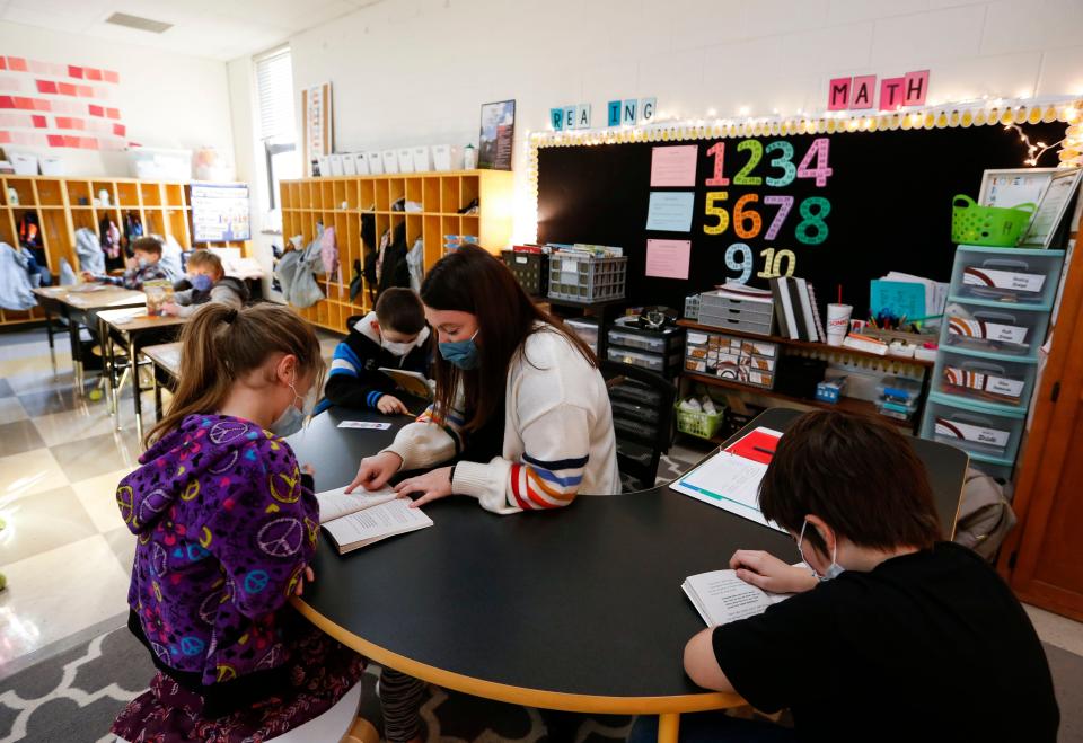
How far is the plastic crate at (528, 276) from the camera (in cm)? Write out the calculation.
Opposite edges: (537, 249), (537, 298)
Real size ≈ 30.5 cm
Apparent size = 298 - 249 = 49 px
Focal length ≈ 590 px
Depth = focal length * real size / apparent size = 590 * 30.5 / 49 = 367.2 cm
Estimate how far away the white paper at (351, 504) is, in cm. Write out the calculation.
Opposite edges: (319, 519), (396, 493)
Real size ≈ 18.1 cm
Apparent size = sqrt((396 - 319)^2 + (519 - 493)^2) = 81 px
Depth = focal length * real size / apparent size = 590 * 18.1 / 81 = 131.8 cm
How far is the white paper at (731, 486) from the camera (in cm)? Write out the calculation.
Opposite edges: (669, 487), (781, 529)
Real size ≈ 29.3 cm
Apparent size = sqrt((781 - 669)^2 + (529 - 487)^2) = 120 px
Depth = focal length * real size / apparent size = 590 * 29.3 / 120 = 144.1 cm
